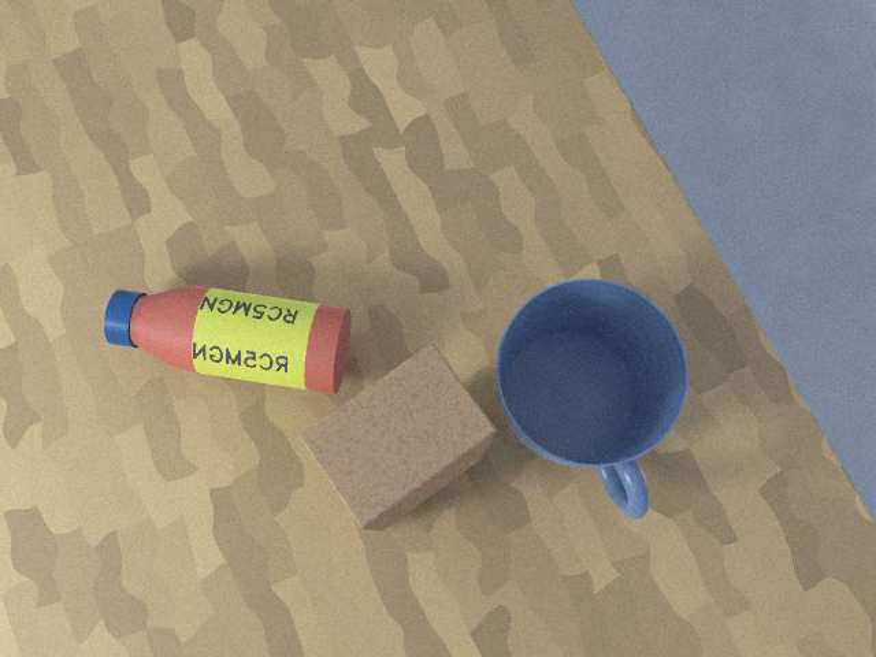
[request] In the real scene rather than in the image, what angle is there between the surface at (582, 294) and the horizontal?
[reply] 85 deg
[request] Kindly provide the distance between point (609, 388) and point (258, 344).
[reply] 7.5 inches
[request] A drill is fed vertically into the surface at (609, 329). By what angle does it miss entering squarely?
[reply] 82 deg
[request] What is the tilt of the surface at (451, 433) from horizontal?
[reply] 0 deg
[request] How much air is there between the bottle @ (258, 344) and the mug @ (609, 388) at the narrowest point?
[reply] 3.2 inches
